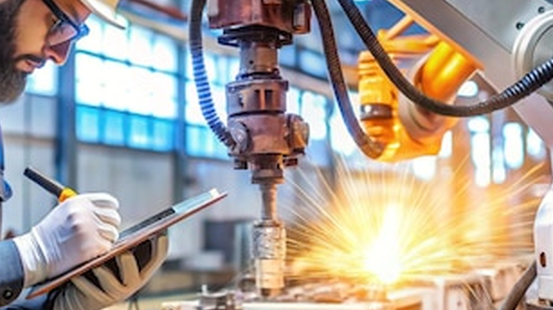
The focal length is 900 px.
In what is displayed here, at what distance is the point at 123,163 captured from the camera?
1382 cm

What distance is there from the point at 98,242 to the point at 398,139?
4.72 feet

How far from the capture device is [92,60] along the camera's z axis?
1272cm

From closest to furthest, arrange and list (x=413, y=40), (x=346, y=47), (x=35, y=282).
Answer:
(x=35, y=282)
(x=413, y=40)
(x=346, y=47)

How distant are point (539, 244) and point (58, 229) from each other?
89 centimetres

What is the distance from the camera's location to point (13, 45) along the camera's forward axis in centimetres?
180

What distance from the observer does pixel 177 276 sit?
14732 mm

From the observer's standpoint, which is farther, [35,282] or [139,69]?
[139,69]

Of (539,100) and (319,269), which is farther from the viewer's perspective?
(319,269)

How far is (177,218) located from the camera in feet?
5.75

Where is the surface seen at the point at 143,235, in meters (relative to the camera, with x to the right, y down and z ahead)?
(-0.25, 0.15, 1.73)

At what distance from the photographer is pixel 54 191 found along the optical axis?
1956mm

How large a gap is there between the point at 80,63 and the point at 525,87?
11.4 meters

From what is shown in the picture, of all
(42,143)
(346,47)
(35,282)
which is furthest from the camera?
(346,47)

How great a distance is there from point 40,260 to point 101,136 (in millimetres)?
11873

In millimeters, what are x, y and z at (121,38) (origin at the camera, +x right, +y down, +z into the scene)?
(-2283, -1710, 13181)

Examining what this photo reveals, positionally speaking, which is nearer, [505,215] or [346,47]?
[505,215]

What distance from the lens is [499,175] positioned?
26.7 feet

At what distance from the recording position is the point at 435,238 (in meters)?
4.24

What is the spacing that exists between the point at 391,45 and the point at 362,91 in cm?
72

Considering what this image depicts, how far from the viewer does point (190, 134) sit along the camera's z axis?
15455 millimetres

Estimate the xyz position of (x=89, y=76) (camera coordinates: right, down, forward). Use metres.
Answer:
(-2.68, -1.12, 12.81)

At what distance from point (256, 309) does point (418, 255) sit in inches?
58.9
